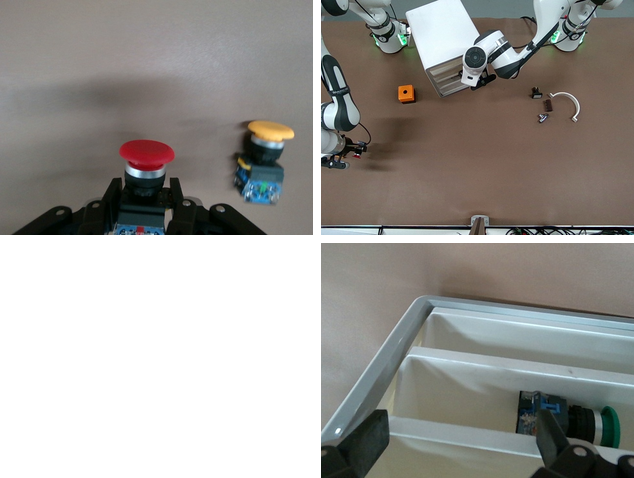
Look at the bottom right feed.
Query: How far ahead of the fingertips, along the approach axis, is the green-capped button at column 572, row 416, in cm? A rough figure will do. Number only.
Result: 3
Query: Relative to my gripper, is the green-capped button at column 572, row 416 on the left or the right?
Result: right
